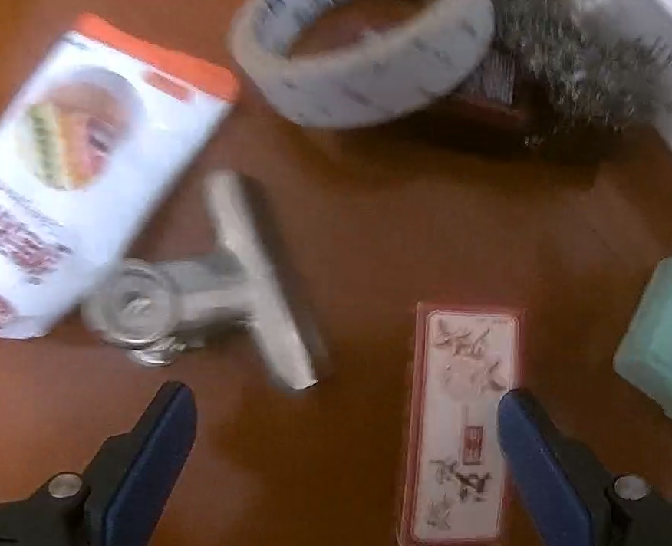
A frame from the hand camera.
Can the camera see the tape roll right now?
Yes.

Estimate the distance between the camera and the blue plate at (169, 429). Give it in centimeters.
Blue plate not found.

Where in the image do you see a red-edged card packet, and how far from the camera (in centimeters)?
(459, 426), 12.0 cm

